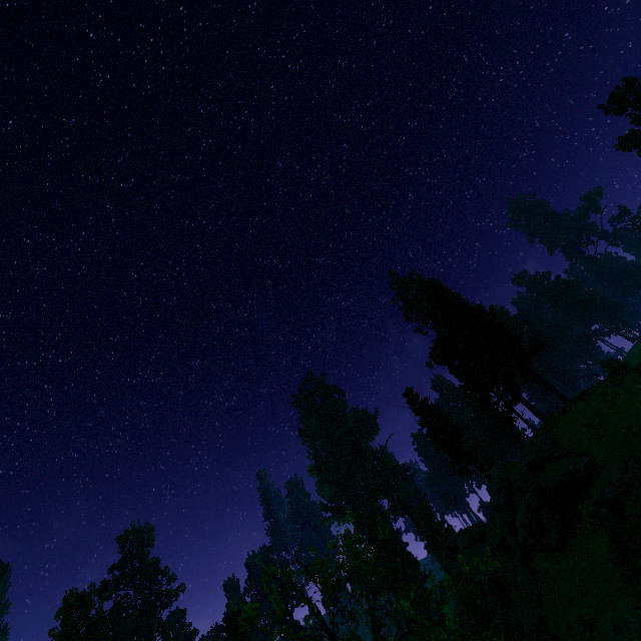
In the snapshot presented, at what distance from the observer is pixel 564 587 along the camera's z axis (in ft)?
61.0

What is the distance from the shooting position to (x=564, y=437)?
20328 millimetres

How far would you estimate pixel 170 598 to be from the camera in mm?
72812

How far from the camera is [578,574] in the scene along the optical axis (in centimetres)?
1727

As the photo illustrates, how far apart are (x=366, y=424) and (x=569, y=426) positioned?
53.6 meters

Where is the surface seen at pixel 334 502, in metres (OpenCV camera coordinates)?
(3.29, 44.17, 77.88)

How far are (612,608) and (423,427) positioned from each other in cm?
2716

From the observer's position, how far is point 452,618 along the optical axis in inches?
2650

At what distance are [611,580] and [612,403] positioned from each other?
342 inches

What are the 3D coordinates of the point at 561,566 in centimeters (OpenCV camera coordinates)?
(1420, 1449, 1889)

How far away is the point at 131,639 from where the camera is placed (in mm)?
65562

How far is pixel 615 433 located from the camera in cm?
1705

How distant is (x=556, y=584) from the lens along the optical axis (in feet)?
64.0

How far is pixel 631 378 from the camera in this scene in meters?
18.5

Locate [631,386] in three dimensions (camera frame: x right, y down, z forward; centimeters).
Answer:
(1747, 368, 1800)
